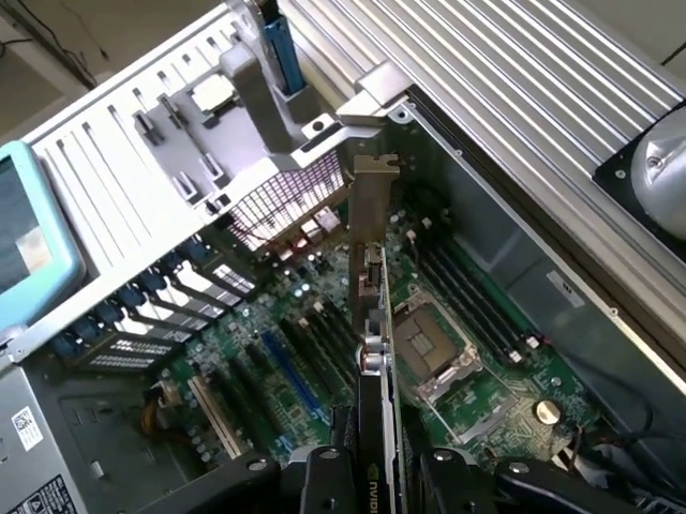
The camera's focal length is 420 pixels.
Question: In the actual world, pixel x=87, y=243 is how far from pixel x=85, y=43 in centimeters?
Answer: 180.9 centimeters.

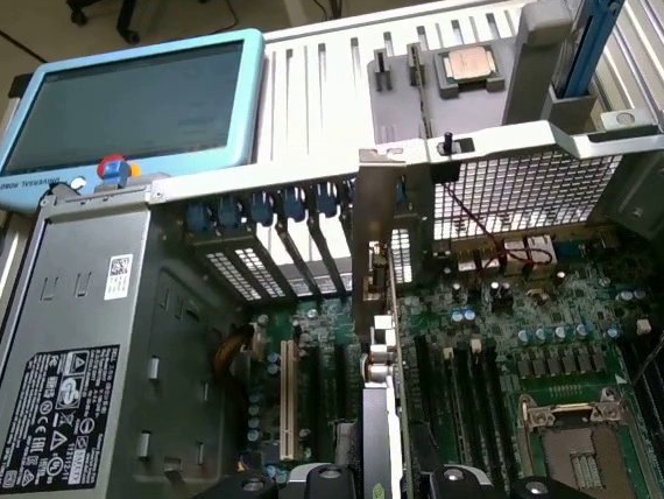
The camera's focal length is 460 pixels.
Question: In the actual world, pixel x=346, y=131 is how far from pixel x=61, y=450 in centimeters?
Answer: 38.1 centimeters.

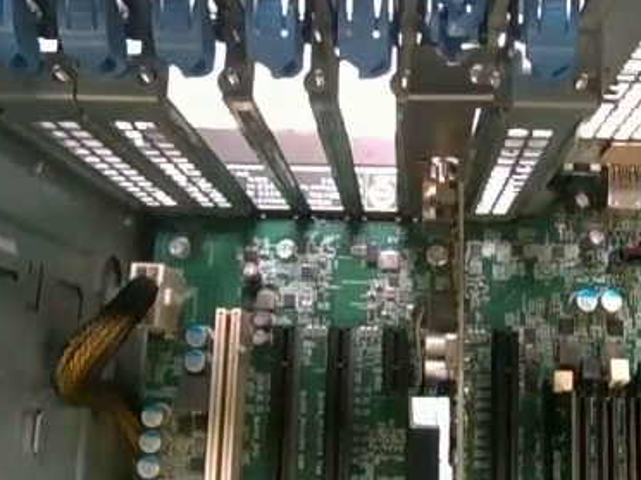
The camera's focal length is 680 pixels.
Question: In the actual world, pixel x=504, y=124 is how far from pixel x=173, y=393 in centimeters?
Answer: 16.3 centimeters.

